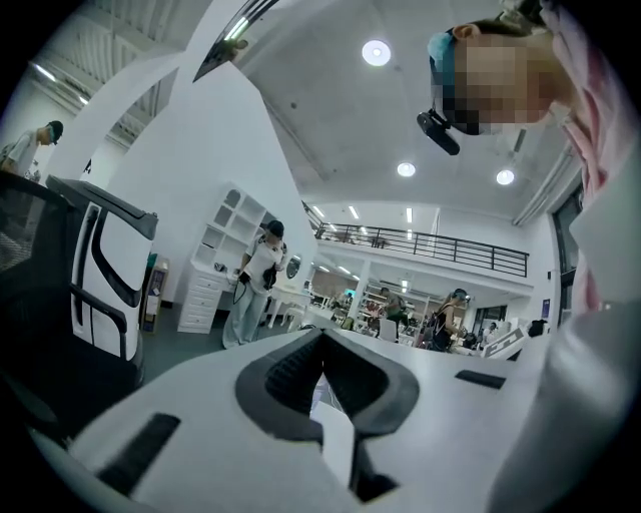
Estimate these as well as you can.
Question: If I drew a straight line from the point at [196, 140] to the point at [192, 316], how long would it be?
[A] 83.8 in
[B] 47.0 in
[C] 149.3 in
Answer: [A]

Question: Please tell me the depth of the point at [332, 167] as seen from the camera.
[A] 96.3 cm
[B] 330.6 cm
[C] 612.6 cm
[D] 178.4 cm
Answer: [C]

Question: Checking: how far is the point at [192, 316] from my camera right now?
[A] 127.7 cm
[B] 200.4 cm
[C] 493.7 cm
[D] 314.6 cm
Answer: [A]

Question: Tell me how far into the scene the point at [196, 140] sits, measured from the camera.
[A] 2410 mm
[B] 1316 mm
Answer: [B]

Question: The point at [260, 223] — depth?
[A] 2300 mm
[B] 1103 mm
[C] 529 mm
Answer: [A]

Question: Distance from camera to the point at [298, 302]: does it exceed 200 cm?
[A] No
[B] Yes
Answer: [B]

